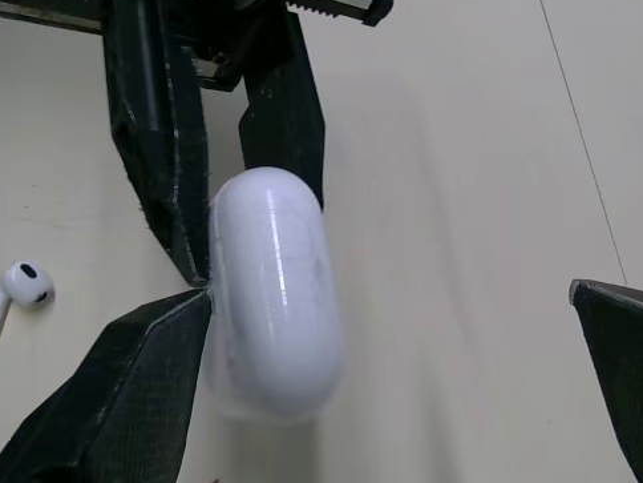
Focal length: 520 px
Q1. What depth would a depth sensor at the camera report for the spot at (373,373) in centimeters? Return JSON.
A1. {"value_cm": 22}

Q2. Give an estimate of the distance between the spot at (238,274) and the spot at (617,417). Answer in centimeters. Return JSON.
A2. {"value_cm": 7}

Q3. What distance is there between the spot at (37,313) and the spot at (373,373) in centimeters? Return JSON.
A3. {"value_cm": 13}

